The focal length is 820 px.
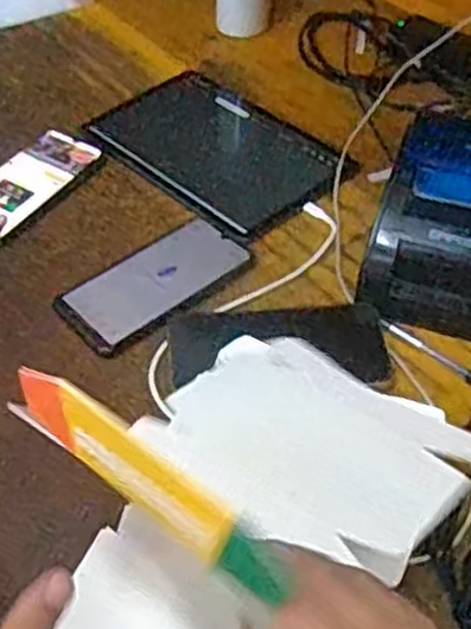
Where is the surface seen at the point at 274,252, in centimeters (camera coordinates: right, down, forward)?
(3.4, -5.6, 74.2)

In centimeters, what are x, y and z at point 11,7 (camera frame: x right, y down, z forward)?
(-28.4, -38.9, 101.0)

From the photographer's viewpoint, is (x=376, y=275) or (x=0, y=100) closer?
(x=376, y=275)

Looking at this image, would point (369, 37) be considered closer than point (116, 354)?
No

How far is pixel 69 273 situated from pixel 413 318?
0.955ft

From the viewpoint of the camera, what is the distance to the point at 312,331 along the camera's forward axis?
0.68 metres

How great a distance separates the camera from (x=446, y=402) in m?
0.64

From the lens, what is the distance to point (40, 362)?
640mm

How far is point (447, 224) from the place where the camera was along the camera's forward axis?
674 millimetres

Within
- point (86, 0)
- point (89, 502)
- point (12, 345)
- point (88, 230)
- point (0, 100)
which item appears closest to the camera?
point (89, 502)

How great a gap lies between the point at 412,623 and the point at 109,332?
0.37m

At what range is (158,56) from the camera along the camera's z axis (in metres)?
0.96

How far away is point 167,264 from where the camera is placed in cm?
71.8

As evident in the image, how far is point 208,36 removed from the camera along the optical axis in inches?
38.53

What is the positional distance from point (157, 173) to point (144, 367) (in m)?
0.23

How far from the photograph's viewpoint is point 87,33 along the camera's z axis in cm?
98.4

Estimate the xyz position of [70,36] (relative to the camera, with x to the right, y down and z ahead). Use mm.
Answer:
(-200, -339, 977)

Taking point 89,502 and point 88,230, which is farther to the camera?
point 88,230

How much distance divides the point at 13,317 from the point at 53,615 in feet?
1.05

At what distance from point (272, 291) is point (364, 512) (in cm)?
23.9

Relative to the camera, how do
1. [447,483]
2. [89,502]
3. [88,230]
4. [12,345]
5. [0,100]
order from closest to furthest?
[447,483] < [89,502] < [12,345] < [88,230] < [0,100]

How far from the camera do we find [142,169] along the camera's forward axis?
2.616ft

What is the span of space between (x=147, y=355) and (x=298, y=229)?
198 mm
